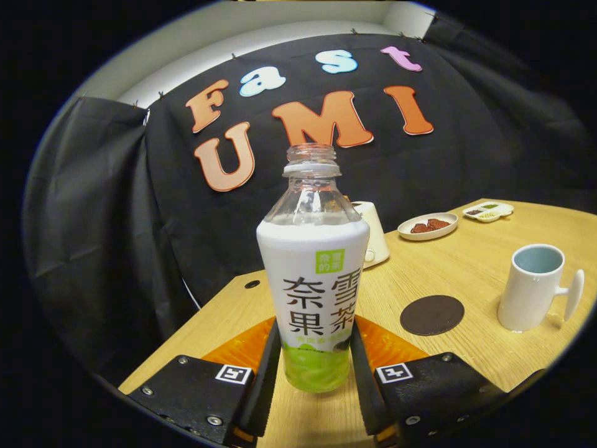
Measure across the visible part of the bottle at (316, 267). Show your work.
True size ≈ 4.8 cm
Endpoints: (267, 278), (363, 257)
Size in the image = √((363 - 267)² + (278 - 257)²) = 98 px
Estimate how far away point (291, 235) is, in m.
0.082
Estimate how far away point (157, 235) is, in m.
0.656
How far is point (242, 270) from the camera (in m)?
0.775
